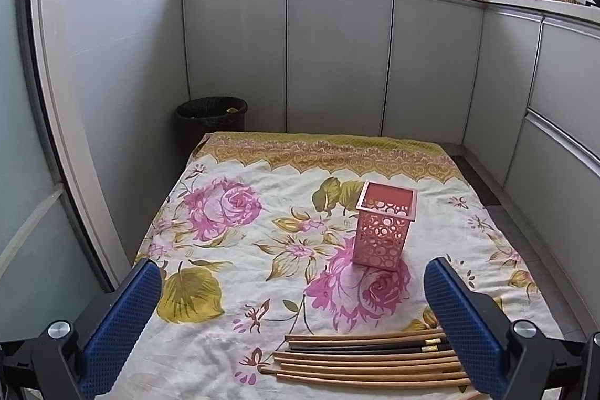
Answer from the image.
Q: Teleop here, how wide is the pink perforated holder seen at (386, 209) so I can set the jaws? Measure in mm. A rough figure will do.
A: 69 mm
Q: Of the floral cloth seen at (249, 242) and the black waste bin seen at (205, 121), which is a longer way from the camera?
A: The black waste bin
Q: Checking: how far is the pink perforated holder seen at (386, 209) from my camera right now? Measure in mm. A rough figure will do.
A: 430 mm
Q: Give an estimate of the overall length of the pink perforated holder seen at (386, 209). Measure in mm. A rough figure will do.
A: 119 mm
